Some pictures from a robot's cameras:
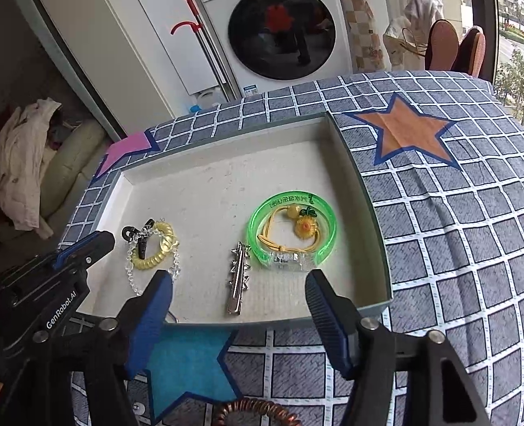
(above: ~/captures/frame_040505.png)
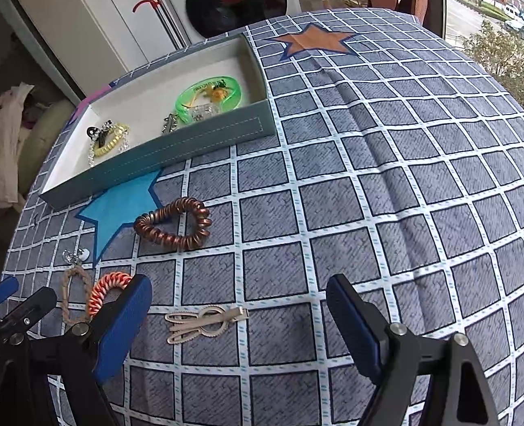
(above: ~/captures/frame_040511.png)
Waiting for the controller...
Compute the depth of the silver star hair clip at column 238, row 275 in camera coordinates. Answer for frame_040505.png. It's about 200 mm away.
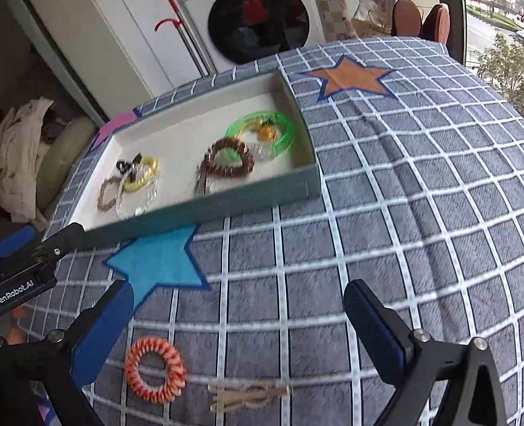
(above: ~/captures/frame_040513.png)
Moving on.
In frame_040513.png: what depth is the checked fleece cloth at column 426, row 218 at 163 mm or so.
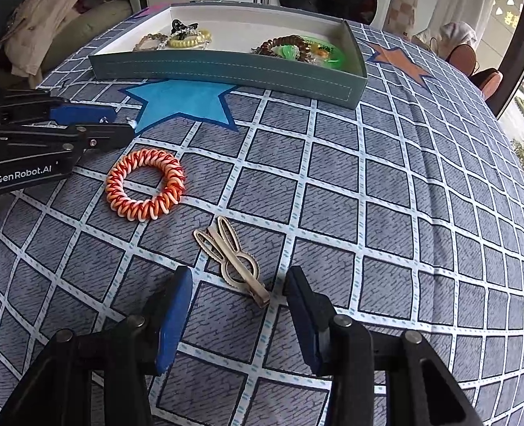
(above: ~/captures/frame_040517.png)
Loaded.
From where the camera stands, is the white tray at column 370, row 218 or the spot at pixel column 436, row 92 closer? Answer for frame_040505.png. The white tray at column 370, row 218 is nearer.
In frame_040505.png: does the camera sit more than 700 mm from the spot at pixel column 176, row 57 Yes
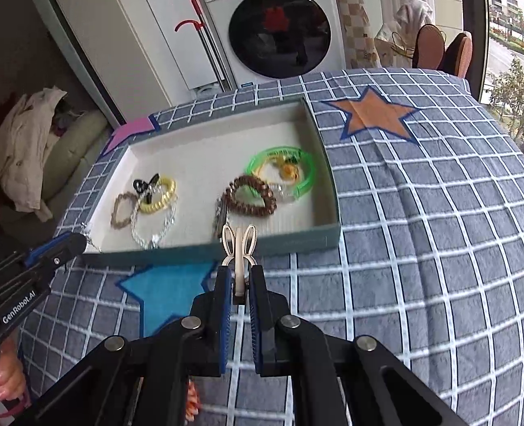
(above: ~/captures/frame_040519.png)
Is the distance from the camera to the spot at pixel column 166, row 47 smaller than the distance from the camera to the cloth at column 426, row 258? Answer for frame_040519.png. No
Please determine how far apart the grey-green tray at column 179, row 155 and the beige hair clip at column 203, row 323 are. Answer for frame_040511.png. Around 147 mm, point to point.
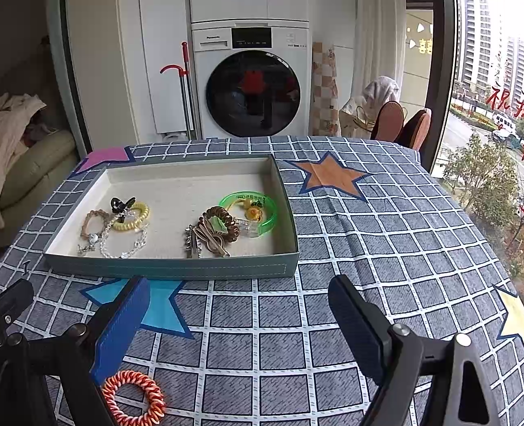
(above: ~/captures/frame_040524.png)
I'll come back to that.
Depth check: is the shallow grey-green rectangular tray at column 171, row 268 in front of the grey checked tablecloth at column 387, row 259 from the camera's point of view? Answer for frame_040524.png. Yes
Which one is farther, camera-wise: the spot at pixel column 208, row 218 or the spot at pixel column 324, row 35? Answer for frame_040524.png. The spot at pixel column 324, row 35.
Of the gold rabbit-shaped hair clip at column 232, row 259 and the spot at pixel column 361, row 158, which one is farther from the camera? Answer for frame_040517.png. The spot at pixel column 361, row 158, I'd say.
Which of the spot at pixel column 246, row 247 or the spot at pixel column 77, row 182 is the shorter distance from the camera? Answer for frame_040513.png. The spot at pixel column 246, row 247 is the nearer one.
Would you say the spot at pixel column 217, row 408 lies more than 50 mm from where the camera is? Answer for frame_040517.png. Yes
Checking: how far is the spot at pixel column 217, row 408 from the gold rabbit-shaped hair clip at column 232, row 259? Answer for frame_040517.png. Around 80 mm, point to point.
